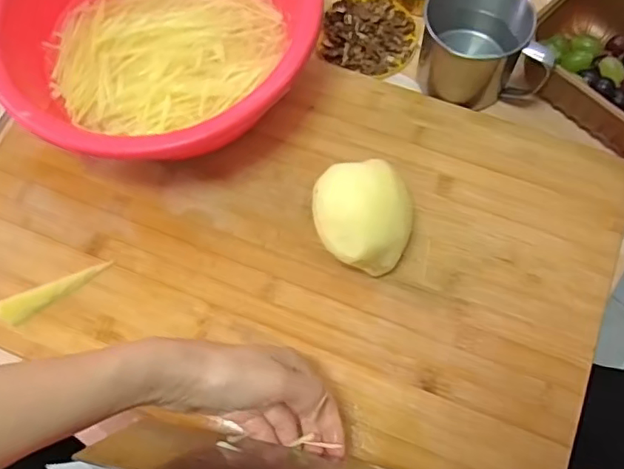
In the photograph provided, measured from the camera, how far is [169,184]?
0.491 metres

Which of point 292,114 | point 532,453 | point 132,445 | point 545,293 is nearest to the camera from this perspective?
point 132,445

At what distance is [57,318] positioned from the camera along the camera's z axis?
455 mm

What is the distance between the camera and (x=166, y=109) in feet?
1.569

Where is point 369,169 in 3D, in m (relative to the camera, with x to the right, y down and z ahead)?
(0.042, -0.048, 0.409)

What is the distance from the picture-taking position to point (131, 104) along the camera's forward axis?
48.5 centimetres

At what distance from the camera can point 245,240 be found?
47.0cm

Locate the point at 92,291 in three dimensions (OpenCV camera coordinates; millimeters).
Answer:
(-175, 46, 456)

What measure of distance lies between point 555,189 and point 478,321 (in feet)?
0.457

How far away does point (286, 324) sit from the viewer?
17.55 inches

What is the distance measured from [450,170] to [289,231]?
151 millimetres

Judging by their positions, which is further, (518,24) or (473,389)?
(518,24)

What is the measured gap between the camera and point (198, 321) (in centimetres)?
44.5

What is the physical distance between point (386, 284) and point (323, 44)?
0.829ft

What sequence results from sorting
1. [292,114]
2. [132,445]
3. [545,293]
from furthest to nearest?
[292,114]
[545,293]
[132,445]

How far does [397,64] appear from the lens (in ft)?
1.793

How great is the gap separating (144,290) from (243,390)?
17.0cm

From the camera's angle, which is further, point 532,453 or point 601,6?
point 601,6

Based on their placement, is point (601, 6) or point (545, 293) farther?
point (601, 6)

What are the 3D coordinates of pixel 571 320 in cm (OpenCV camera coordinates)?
(20.7, 6.8, 43.7)

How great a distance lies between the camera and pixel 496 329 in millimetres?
435

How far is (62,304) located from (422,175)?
31.5 centimetres

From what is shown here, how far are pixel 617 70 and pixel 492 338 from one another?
0.892ft
